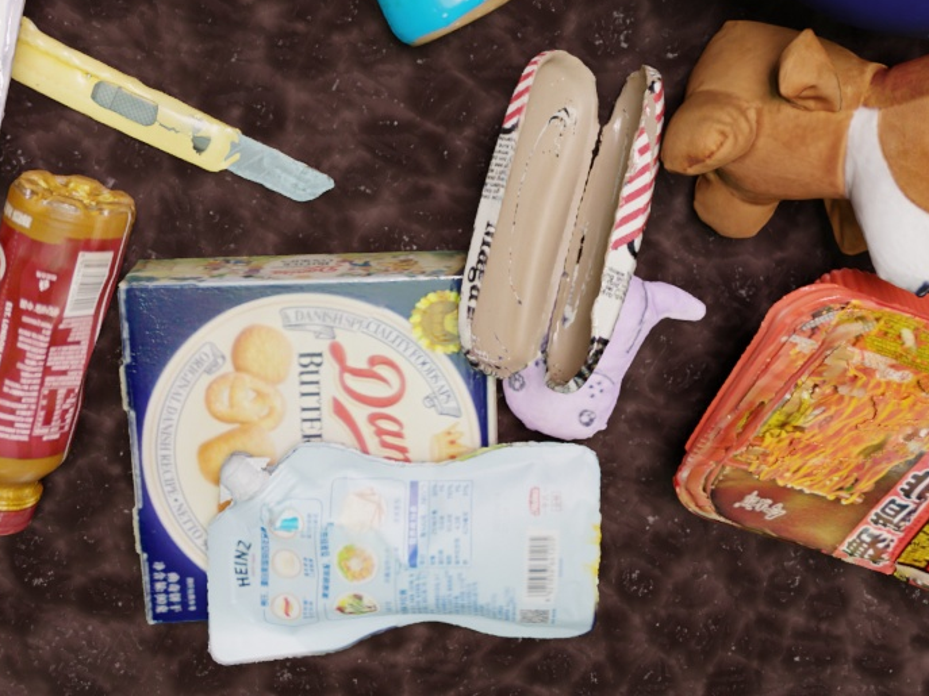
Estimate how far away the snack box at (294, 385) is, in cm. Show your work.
Edges: (129, 438), (497, 438)
Actual size ≈ 18.7 cm
Size in the image = 497 - 129 = 368 px
Focal length ≈ 1240 px
Depth = focal length × actual size / size in the image = 1240 × 18.7 / 368 = 63.0 cm
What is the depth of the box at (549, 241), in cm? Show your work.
Edges: (578, 58), (506, 382)
Actual size ≈ 15.9 cm
Size in the image = √((578 - 506)² + (382 - 58)²) = 332 px
Depth = focal length × actual size / size in the image = 1240 × 15.9 / 332 = 59.4 cm
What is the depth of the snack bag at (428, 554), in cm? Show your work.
Edges: (207, 559), (599, 527)
Actual size ≈ 19.2 cm
Size in the image = √((599 - 207)² + (559 - 527)²) = 393 px
Depth = focal length × actual size / size in the image = 1240 × 19.2 / 393 = 60.6 cm
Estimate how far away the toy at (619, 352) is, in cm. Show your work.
Edges: (526, 427), (691, 295)
Actual size ≈ 10.9 cm
Size in the image = √((691 - 526)² + (427 - 295)²) = 211 px
Depth = focal length × actual size / size in the image = 1240 × 10.9 / 211 = 64.1 cm
